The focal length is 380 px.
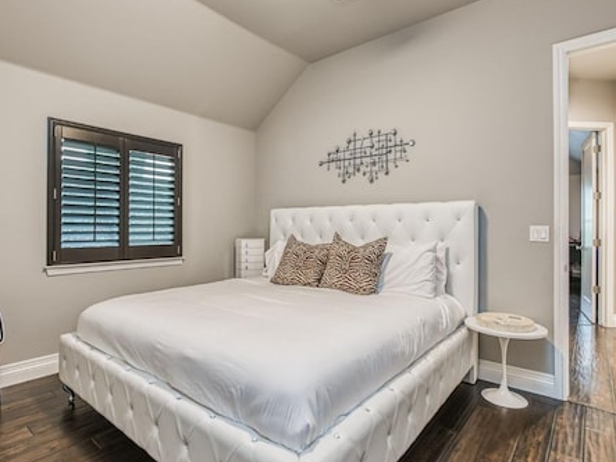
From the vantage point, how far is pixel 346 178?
12.4ft

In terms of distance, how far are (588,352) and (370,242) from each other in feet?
7.76

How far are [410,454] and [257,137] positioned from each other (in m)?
3.66

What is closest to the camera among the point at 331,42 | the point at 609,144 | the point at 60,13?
the point at 60,13

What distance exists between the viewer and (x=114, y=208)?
3.28 m

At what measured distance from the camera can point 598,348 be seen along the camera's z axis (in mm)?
3807

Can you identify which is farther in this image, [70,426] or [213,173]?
[213,173]

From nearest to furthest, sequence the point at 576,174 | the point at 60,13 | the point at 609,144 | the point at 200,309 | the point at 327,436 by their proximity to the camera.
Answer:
the point at 327,436 < the point at 200,309 < the point at 60,13 < the point at 609,144 < the point at 576,174

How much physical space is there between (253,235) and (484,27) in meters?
3.07

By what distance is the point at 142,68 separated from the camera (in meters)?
3.20

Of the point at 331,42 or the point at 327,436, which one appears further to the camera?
the point at 331,42

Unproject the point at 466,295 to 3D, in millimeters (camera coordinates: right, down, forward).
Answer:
(1173, 479, 2954)

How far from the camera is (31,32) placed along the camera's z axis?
254 centimetres

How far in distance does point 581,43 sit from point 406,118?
125 centimetres

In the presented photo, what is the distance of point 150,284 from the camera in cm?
361

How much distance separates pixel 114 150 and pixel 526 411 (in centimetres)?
369

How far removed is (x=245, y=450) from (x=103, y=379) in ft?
3.65

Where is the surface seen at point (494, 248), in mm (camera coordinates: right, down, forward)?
(1400, 127, 3001)

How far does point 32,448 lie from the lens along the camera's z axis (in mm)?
1948

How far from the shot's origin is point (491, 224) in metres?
3.01

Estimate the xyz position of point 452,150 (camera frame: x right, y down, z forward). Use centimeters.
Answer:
(116, -65, 317)

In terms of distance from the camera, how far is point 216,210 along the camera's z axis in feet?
13.8

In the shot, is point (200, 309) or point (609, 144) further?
point (609, 144)
